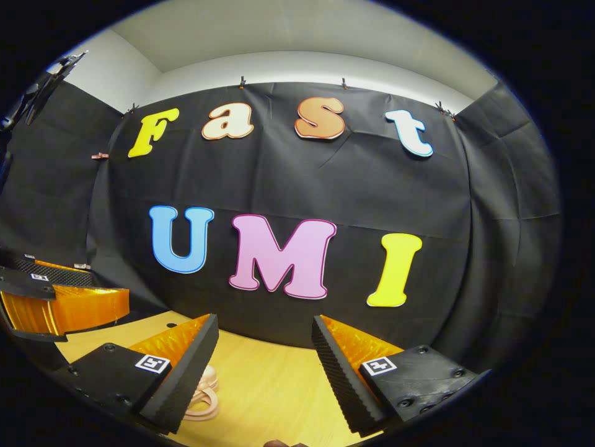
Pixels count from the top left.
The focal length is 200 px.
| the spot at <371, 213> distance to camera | 65.6 centimetres. |
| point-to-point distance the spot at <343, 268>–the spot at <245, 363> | 54.5 centimetres. |
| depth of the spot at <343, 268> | 65.8 centimetres. |
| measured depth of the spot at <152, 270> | 73.4 centimetres. |
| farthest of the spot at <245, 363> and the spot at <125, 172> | The spot at <125, 172>. |
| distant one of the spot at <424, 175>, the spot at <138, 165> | The spot at <138, 165>. |
